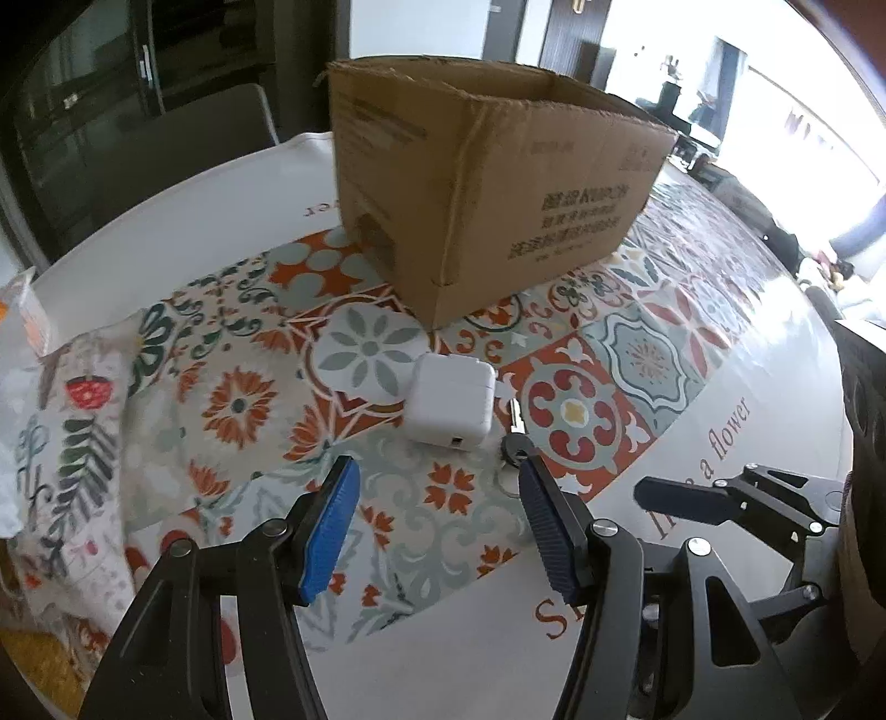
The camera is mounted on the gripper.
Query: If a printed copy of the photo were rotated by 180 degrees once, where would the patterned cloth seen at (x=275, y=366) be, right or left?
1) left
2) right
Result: 2
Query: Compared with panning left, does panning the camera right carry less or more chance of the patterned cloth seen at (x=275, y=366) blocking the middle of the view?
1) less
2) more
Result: 1
